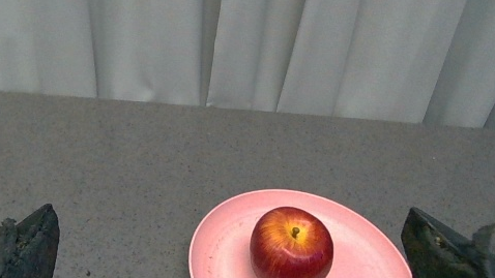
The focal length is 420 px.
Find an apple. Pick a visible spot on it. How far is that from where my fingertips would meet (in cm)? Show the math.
Where the fingertips would meet: at (231, 219), depth ≈ 10.2 cm
Apple: at (291, 249), depth ≈ 38.0 cm
Ahead = object depth - fingertip depth = 38.0 - 10.2 = 27.8 cm
Right of the fingertips ≈ 8.4 cm
Down from the fingertips ≈ 7.8 cm
Distance = √(ahead² + right² + down²) = √(27.8² + 8.4² + 7.8²) = 30.1 cm
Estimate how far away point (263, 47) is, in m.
0.695
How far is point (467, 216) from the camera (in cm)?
53.9
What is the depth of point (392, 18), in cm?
65.0
